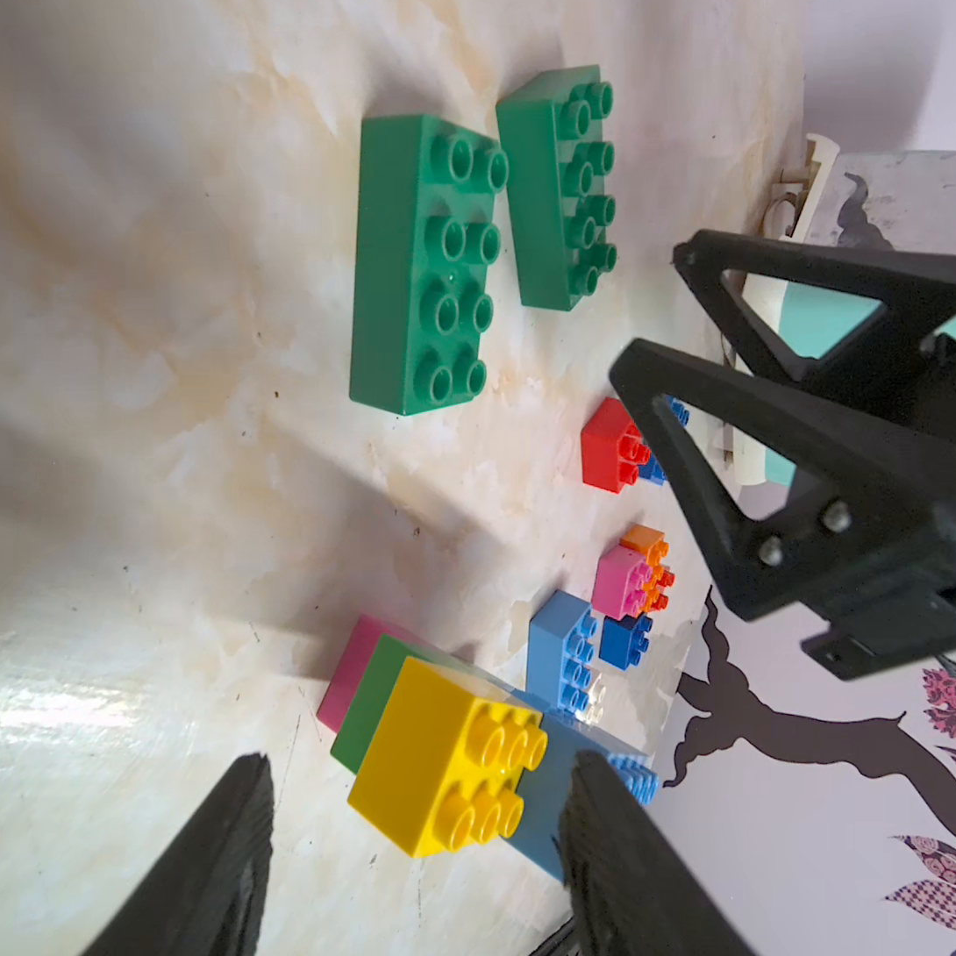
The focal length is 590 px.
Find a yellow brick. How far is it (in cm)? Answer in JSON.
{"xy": [455, 744], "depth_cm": 12.1}
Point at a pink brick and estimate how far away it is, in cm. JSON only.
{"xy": [619, 582], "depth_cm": 34.5}
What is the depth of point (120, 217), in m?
0.098
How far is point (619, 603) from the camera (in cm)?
34.5
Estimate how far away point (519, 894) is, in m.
0.387
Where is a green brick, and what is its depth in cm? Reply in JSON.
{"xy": [432, 169], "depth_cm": 13.0}
